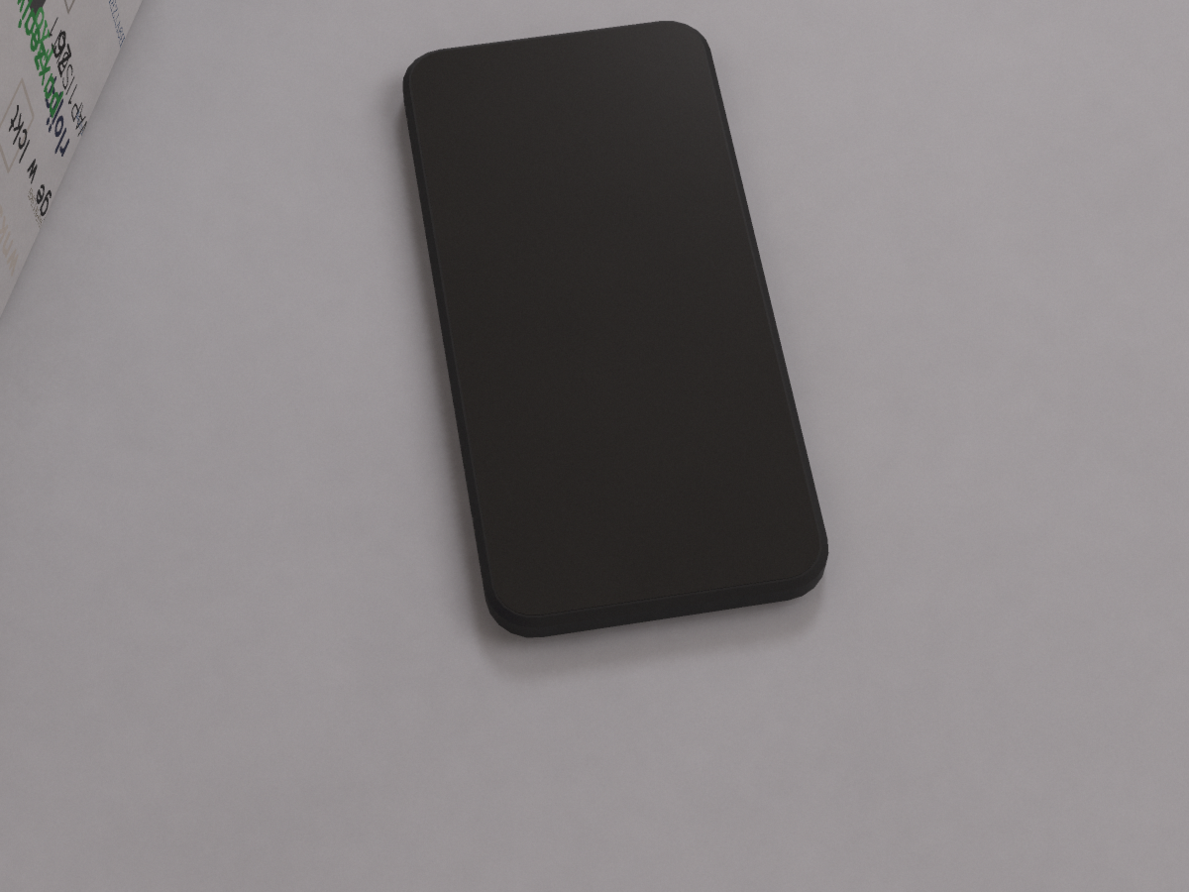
- I need the actual distance from pixel x=188, y=352 to the phone at pixel x=608, y=332, not the on-screen one.
(A) 175 millimeters (B) 332 millimeters (C) 92 millimeters (D) 629 millimeters
- (C) 92 millimeters
- Could you estimate how far the phone at pixel x=608, y=332 is from the camera?
(A) 322 millimeters (B) 114 millimeters (C) 191 millimeters (D) 541 millimeters
- (D) 541 millimeters
- What's the camera's distance to pixel x=685, y=177?
(A) 1179 millimeters (B) 267 millimeters (C) 561 millimeters (D) 127 millimeters
- (C) 561 millimeters
- So how far away from us is pixel x=1103, y=800 in this picture?
(A) 917 millimeters (B) 499 millimeters (C) 1683 millimeters (D) 272 millimeters
- (B) 499 millimeters
- How far apart are pixel x=741, y=459 and pixel x=685, y=177 in real space, point to point?
(A) 359 millimeters (B) 211 millimeters (C) 124 millimeters (D) 73 millimeters
- (D) 73 millimeters
